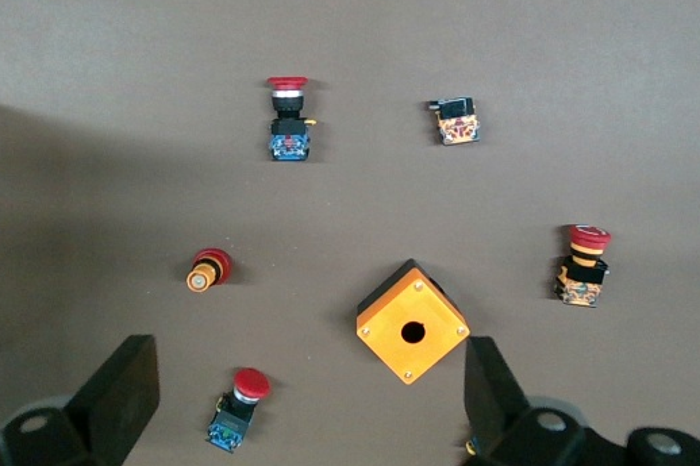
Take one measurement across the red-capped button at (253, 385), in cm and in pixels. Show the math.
Actual span ~ 3.6 cm
Opposite edges: (239, 371), (265, 396)
Span in pixels = sqrt((265 - 239)**2 + (396 - 371)**2) = 36 px
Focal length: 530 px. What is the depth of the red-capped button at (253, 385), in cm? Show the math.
Distance = focal length * actual span / span in pixels = 530 * 3.6 / 36 = 53.0 cm
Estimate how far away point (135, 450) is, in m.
0.556
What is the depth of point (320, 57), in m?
0.495
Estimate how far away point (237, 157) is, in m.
0.509
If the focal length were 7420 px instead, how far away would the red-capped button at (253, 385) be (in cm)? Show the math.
Distance = focal length * actual span / span in pixels = 7420 * 3.6 / 36 = 742.0 cm
